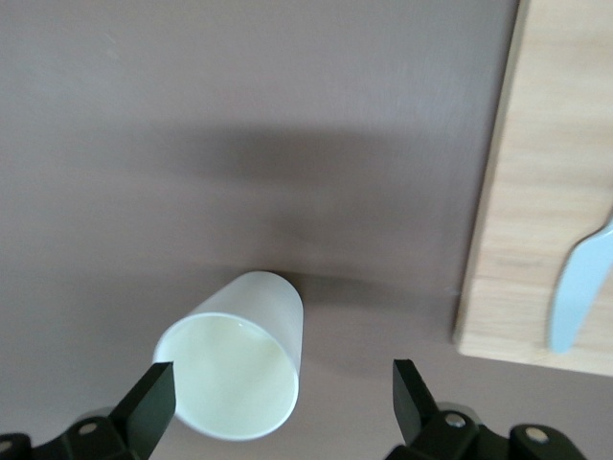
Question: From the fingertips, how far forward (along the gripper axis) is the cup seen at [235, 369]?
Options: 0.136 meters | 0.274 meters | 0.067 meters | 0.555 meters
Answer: 0.067 meters

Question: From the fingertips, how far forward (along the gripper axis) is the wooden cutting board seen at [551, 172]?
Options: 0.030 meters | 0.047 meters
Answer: 0.047 meters

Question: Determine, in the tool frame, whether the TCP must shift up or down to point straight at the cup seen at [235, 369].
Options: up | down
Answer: down

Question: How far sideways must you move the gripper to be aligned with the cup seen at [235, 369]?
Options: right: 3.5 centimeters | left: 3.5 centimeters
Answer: left: 3.5 centimeters

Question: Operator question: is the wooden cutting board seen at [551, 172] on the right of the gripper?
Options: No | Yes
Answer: Yes

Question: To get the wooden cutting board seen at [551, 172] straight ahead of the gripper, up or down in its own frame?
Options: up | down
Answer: up

